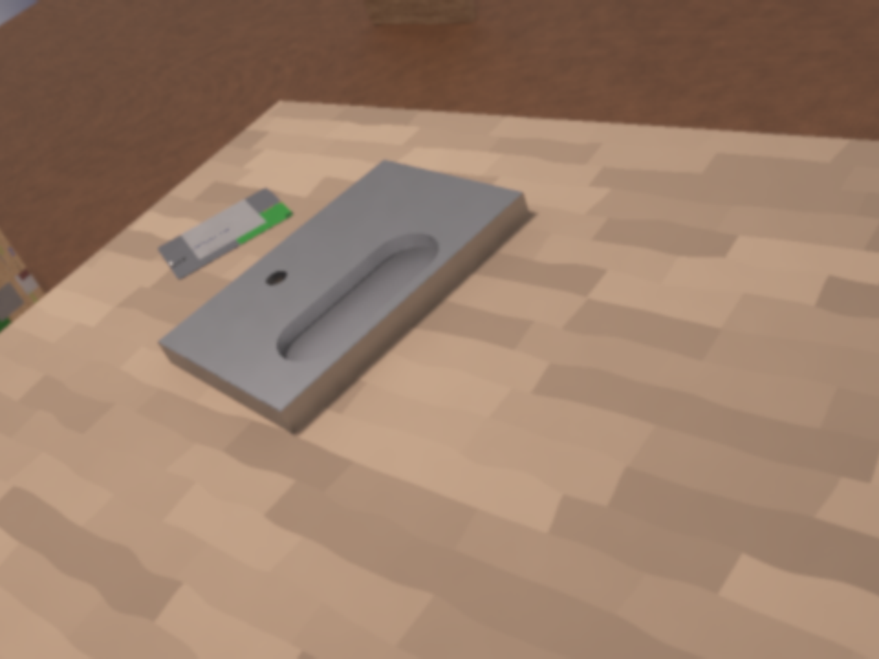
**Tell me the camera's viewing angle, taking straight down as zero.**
approx. 52 degrees

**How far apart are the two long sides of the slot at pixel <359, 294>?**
approx. 0.04 m

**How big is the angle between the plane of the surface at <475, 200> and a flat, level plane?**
approx. 0 degrees

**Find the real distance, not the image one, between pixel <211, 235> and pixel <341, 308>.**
approx. 0.16 m

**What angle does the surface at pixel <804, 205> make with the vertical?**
approx. 90 degrees

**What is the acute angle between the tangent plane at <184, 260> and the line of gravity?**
approx. 90 degrees

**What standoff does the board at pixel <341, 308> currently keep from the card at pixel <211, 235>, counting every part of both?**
approx. 0.04 m

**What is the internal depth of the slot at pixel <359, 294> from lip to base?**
approx. 0.01 m

